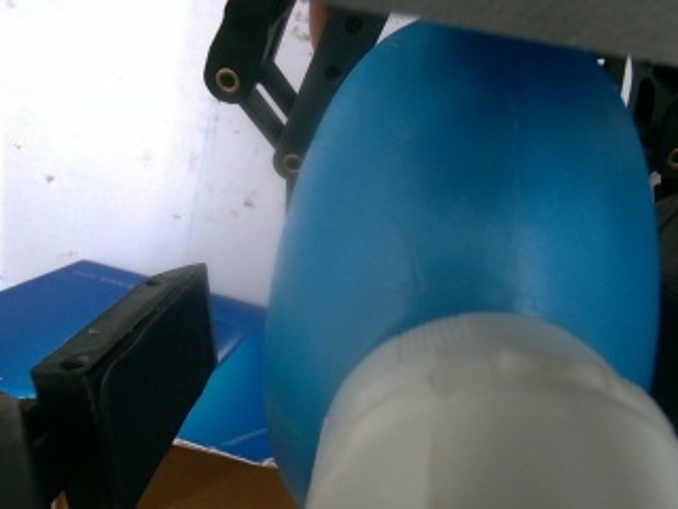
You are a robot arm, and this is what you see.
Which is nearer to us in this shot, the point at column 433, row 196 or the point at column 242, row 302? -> The point at column 433, row 196.
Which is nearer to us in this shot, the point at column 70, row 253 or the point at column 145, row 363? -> The point at column 145, row 363.
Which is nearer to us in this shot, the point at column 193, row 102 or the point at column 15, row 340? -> The point at column 15, row 340.
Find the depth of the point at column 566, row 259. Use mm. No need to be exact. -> Approximately 60 millimeters.
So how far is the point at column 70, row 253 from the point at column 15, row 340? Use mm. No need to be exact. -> Approximately 138 millimeters.
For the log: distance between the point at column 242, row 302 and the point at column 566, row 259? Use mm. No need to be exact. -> Approximately 331 millimeters.
